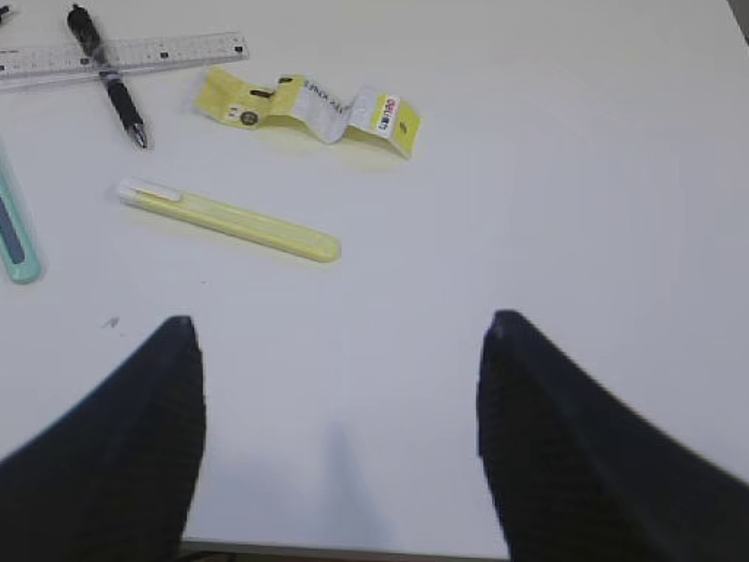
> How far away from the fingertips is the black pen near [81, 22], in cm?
about 43.1 cm
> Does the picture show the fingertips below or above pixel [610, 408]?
above
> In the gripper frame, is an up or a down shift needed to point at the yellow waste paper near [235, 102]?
down
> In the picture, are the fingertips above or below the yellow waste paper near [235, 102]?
below
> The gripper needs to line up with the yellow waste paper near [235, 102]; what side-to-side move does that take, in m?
0.059 m to the left
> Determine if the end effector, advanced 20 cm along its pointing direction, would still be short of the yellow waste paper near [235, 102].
yep
